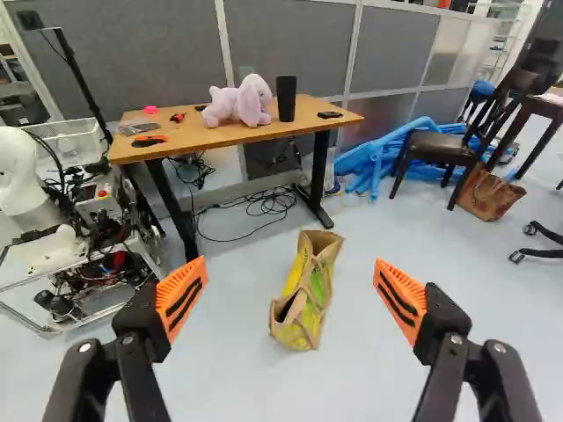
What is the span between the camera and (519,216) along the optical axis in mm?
1541

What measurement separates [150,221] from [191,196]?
0.374m

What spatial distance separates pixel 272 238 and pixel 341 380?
810 mm

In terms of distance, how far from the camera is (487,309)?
3.299 feet

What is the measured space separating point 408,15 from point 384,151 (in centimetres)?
95.4

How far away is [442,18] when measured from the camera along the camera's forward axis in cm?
161.8

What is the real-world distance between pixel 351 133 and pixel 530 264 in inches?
58.87

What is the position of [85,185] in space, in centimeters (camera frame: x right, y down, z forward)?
(-86.0, -14.0, 87.3)

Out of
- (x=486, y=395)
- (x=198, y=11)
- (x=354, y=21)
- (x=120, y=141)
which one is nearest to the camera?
(x=486, y=395)

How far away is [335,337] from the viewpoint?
3.015ft

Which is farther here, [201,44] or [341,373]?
[201,44]

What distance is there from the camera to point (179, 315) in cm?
12.6

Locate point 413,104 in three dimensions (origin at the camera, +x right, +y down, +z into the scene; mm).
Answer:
(1189, -1103, 2013)

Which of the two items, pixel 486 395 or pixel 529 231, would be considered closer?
pixel 486 395

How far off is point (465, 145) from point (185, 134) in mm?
1754

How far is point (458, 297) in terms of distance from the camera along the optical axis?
1.060 m

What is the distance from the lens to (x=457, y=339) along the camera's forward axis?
8.8 centimetres

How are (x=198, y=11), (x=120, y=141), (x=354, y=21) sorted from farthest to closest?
1. (x=354, y=21)
2. (x=198, y=11)
3. (x=120, y=141)

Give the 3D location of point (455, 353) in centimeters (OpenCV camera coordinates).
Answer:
(6.6, 5.4, 8.3)

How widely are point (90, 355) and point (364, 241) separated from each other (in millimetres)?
1391

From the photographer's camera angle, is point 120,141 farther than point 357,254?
No

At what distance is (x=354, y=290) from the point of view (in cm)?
108.9

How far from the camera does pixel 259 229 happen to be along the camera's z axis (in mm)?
1427
